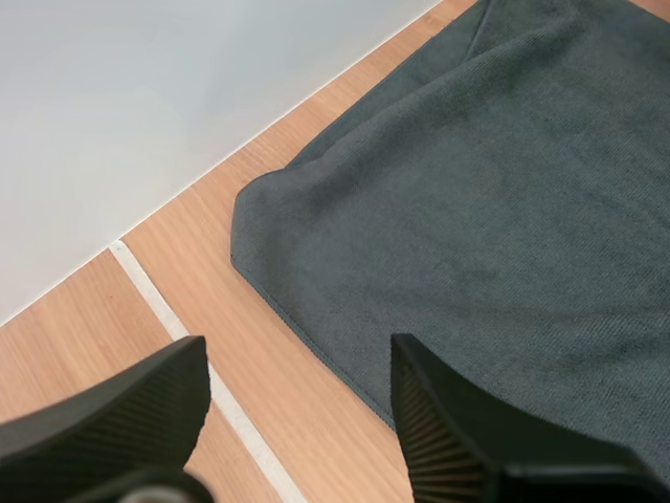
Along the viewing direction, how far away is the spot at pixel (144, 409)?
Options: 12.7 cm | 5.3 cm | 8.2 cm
8.2 cm
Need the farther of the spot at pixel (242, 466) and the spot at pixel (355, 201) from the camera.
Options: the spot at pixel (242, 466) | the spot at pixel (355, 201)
the spot at pixel (355, 201)
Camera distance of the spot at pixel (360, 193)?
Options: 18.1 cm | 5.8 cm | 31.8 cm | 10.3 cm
31.8 cm
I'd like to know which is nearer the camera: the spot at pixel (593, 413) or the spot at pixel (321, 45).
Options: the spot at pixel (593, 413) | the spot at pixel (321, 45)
the spot at pixel (593, 413)
